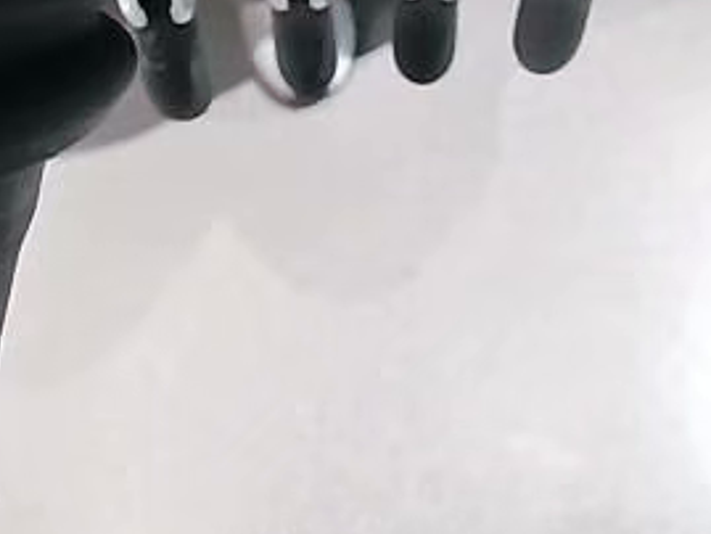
The image puts the surface at [680, 479] at a depth of 53.4 centimetres.
In camera coordinates, the surface at [96, 498] has a depth of 65.8 centimetres.
For the surface at [101, 284] versus the surface at [535, 157], the deeper object is the surface at [101, 284].
The surface at [418, 252] has a depth from the camera of 63.3 centimetres.
The surface at [154, 516] appears at a camera distance of 63.8 centimetres.
From the lens, the surface at [318, 318] is about 64.4 centimetres away.
The real-world distance between the surface at [101, 284] and the surface at [680, 479] is approximately 48.6 centimetres.
Going straight from the surface at [318, 318] to the surface at [535, 157] covers 21.2 centimetres.
